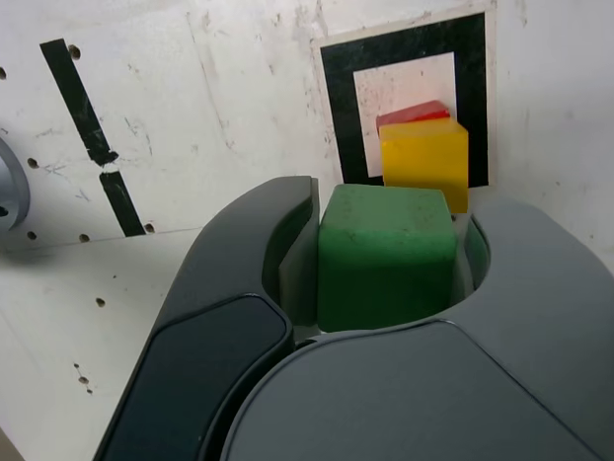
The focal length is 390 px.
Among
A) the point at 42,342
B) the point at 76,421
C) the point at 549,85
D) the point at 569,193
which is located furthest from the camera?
the point at 76,421

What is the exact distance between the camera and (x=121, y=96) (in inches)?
10.63

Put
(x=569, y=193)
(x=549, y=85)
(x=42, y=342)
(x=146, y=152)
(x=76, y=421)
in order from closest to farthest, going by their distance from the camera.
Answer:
(x=549, y=85) → (x=569, y=193) → (x=146, y=152) → (x=42, y=342) → (x=76, y=421)

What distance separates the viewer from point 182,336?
0.233 feet

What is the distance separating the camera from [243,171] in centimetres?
28.1

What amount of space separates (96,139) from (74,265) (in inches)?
4.94

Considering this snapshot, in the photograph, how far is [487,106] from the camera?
238 mm

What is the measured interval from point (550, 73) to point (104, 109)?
0.29 m

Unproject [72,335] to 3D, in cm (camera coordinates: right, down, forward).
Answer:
(-23.6, 10.5, 38.4)

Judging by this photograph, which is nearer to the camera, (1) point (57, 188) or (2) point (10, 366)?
(1) point (57, 188)

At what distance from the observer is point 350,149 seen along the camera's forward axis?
26.2 cm

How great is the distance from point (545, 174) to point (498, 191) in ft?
0.10

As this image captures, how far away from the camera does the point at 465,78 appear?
23.3cm

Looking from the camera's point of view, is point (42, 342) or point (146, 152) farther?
point (42, 342)

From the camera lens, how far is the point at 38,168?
1.004 feet

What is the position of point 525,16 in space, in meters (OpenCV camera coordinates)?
(0.123, -0.120, 0.214)

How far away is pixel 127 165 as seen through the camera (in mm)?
293

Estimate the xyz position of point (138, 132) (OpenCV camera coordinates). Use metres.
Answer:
(-0.123, -0.072, 0.280)

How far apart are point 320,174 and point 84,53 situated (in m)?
0.18

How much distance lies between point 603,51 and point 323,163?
174mm

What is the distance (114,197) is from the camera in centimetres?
30.8

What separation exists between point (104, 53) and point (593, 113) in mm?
316

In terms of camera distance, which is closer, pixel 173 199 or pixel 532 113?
pixel 532 113
